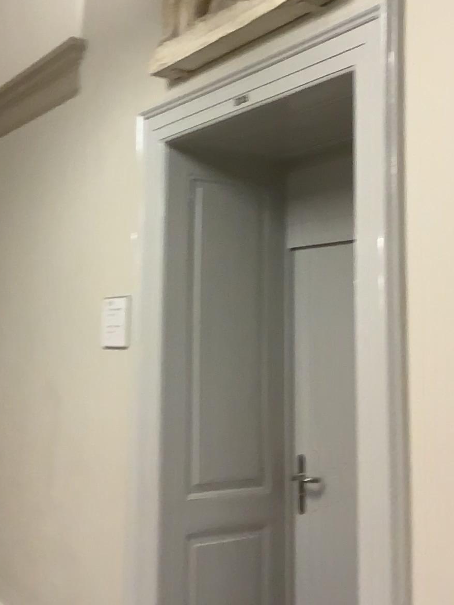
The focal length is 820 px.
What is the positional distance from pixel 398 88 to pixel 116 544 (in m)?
2.16

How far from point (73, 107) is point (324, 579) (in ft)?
7.86

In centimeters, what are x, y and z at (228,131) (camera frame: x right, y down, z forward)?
(1, -64, 306)

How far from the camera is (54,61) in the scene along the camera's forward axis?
12.8ft

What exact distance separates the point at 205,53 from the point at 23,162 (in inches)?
75.0

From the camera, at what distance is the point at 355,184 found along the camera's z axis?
7.58 ft

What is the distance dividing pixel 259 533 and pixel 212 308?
91cm

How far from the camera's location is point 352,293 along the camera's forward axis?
9.91 ft

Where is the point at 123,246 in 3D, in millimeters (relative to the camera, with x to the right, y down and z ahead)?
(-432, -232, 3427)

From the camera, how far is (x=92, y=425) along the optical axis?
3594mm

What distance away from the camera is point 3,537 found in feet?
14.4

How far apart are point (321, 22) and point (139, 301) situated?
4.35ft

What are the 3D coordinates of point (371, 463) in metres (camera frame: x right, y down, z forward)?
(0.36, 0.40, 2.16)

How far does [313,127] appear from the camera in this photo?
2994 millimetres

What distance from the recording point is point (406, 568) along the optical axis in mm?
2158

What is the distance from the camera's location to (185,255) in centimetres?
327

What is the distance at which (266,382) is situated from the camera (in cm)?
347
